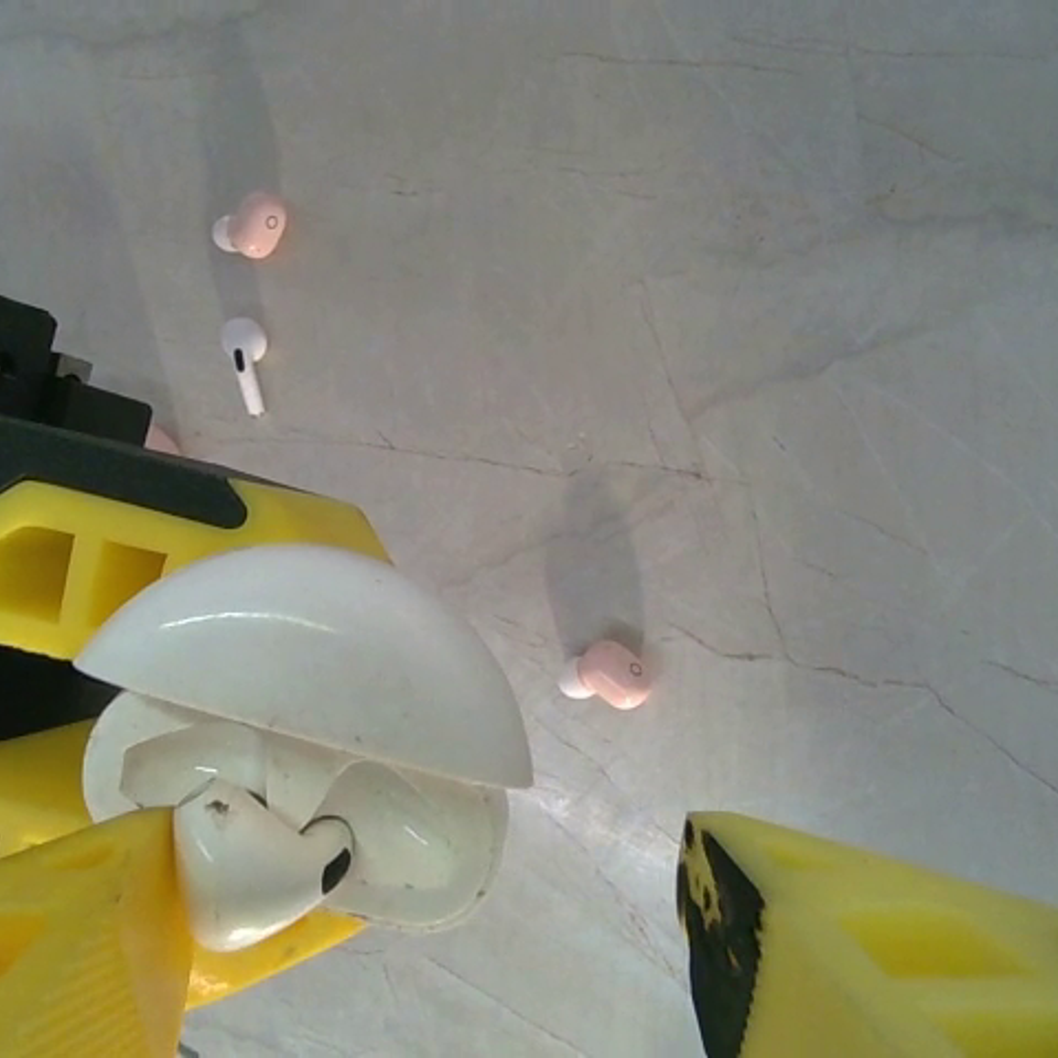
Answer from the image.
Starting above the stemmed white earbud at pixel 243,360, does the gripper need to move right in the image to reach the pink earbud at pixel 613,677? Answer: Yes.
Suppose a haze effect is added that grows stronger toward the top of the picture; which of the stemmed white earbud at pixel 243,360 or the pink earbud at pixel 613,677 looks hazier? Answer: The stemmed white earbud.
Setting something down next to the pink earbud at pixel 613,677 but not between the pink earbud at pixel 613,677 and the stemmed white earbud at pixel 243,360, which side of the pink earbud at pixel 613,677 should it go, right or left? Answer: Right.
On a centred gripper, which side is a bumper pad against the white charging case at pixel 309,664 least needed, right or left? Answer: Right.
